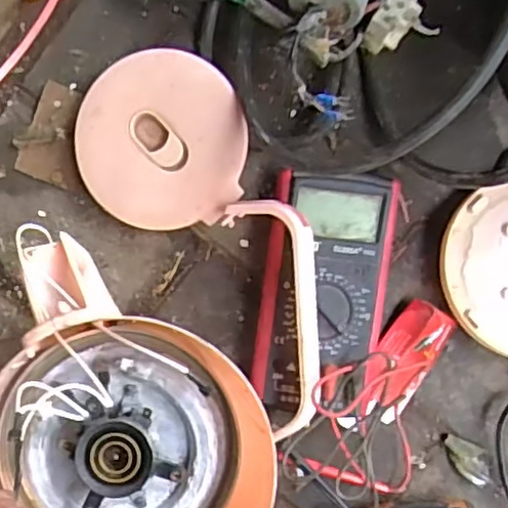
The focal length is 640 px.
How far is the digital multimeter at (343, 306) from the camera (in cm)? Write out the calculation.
Endpoints: (326, 175), (292, 411)
True size ≈ 17.7 cm
Size in pixels = √((326 - 292)² + (411 - 175)²) = 238 px
Distance = focal length × true size / size in pixels = 640 × 17.7 / 238 = 47.6 cm
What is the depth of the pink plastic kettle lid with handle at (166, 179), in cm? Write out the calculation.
Endpoints: (81, 99), (314, 411)
True size ≈ 28.4 cm
Size in pixels = √((314 - 81)² + (411 - 99)²) = 389 px
Distance = focal length × true size / size in pixels = 640 × 28.4 / 389 = 46.7 cm
